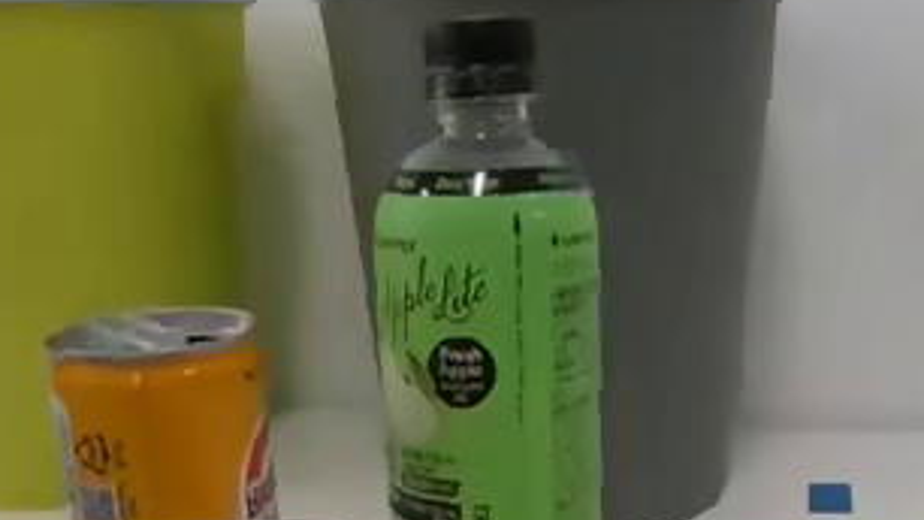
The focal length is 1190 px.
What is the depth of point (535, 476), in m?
0.33
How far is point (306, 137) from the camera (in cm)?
64.7
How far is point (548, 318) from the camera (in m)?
0.32
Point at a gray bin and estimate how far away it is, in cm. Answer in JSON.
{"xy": [653, 213], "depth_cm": 46.1}
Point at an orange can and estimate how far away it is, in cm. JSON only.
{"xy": [161, 470], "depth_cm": 28.3}
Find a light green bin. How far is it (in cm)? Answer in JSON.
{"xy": [34, 225], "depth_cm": 51.1}
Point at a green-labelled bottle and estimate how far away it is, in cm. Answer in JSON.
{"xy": [487, 403], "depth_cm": 32.0}
